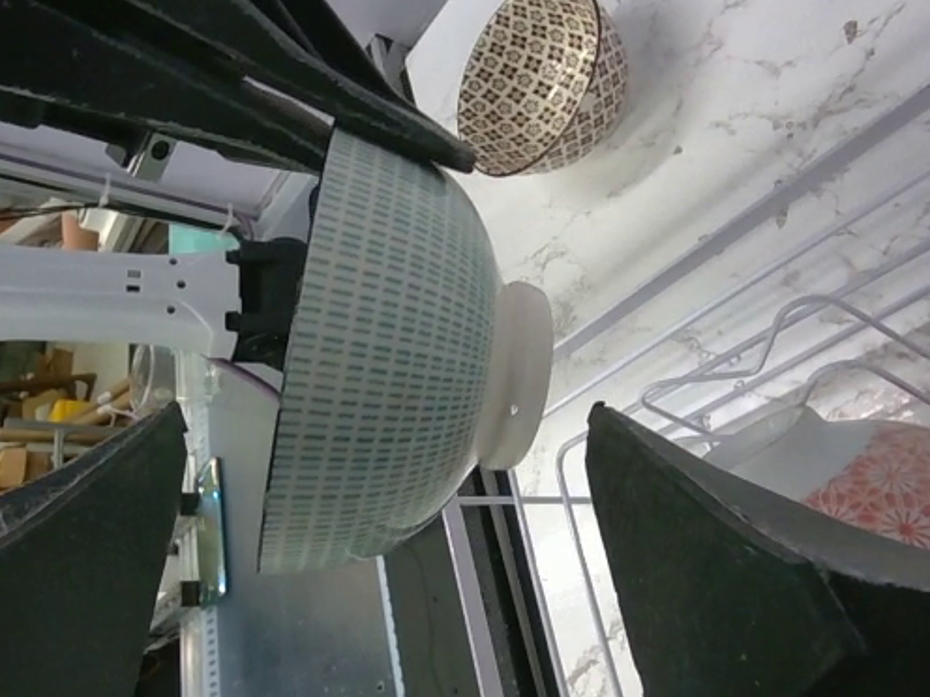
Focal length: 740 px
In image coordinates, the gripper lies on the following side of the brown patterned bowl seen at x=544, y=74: left.
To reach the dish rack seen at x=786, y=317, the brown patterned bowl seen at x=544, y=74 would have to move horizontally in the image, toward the right.
